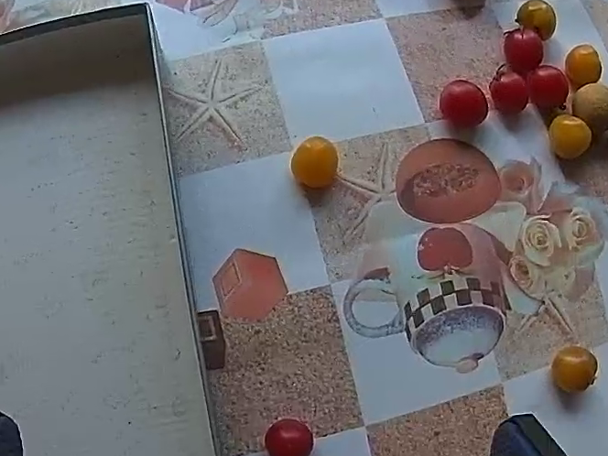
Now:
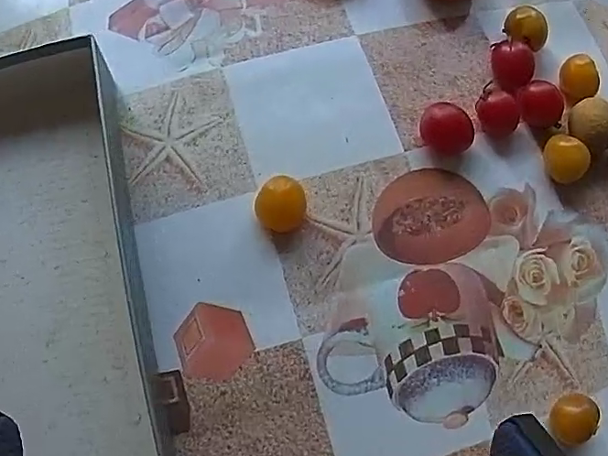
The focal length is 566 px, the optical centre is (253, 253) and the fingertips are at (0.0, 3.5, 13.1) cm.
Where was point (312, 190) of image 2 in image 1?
[343, 152]
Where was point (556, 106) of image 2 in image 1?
[561, 90]
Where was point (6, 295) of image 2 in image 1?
[54, 238]
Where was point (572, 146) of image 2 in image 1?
[575, 125]
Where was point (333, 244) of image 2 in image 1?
[360, 201]
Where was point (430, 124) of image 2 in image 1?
[449, 99]
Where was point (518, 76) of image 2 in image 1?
[528, 61]
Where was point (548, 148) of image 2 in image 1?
[554, 127]
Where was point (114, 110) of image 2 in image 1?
[162, 73]
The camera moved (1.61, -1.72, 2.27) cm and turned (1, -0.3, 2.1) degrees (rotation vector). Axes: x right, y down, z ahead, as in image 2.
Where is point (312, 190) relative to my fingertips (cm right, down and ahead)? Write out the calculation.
Same point in image 1: (343, 152)
Lens distortion: small
Without the rotation = (343, 152) rotated by (-1, 0.3, -2.1) degrees = (342, 159)
Shift in y = 159 - 190 = -31 px
Pixels from centre = 159 - 253 = -94 px
Depth = (focal length × move down - pixels from centre × move ahead) / shift = (566 × (-1.72) - (-94) × 2.27) / (-31) = (-973.52 - (-213.38)) / (-31) = -760.14 / (-31) = 24.5 cm
Right of the camera = (x - centre x) × depth / focal length = (312 - 253) × 24.5 / 566 = 2.6 cm
Down from the camera = (y - centre y) × depth / focal length = (190 - 253) × 24.5 / 566 = -2.7 cm
Offset = (right, down, depth) - fingertips = (2.6, -2.7, 24.5) - (0.0, 3.5, 13.1) = (2.6, -6.2, 11.4) cm
Is that point where the fingertips would close? no
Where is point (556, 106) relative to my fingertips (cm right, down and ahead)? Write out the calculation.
Same point in image 1: (561, 90)
Lens distortion: too large to triangulate
Depth ≈ 22.4 cm
Right of the camera ≈ 13.8 cm
Down from the camera ≈ -6.7 cm
Offset = (right, down, depth) - fingertips = (13.8, -6.7, 22.4) - (0.0, 3.5, 13.1) = (13.8, -10.2, 9.3) cm
Is that point where the fingertips would close? no
